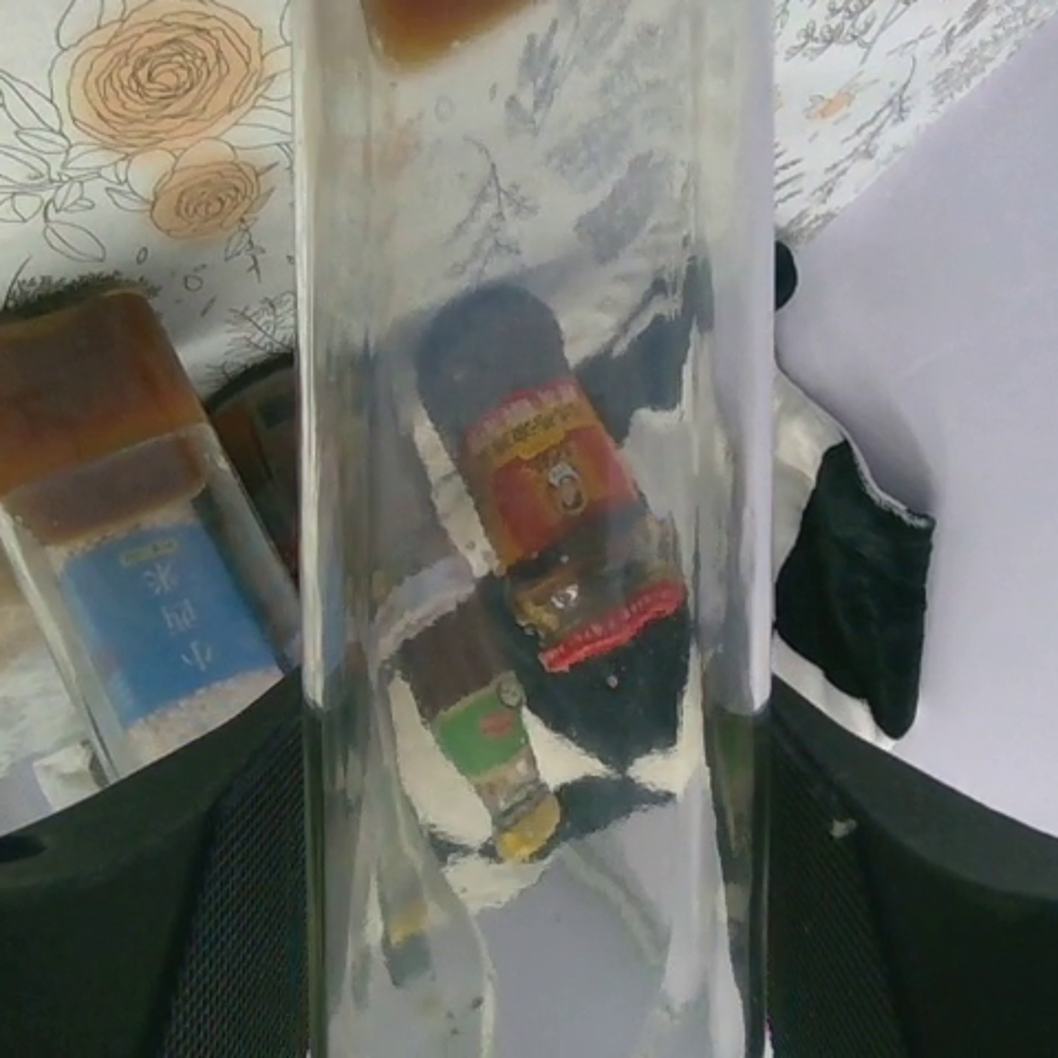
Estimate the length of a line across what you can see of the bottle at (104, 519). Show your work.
Actual span ≈ 5.3 cm
Edges: (14, 563), (227, 462)
Span in pixels = sqrt((227 - 14)^2 + (563 - 462)^2) = 236 px
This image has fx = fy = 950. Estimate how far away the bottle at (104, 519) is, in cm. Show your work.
Distance from the camera = focal length * actual span / span in pixels = 950 * 5.3 / 236 = 21.3 cm
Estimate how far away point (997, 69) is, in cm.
41.1
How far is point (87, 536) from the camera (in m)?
0.218
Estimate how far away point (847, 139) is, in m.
0.398
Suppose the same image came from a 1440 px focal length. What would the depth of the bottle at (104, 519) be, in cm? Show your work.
Distance from the camera = focal length * actual span / span in pixels = 1440 * 5.3 / 236 = 32.3 cm
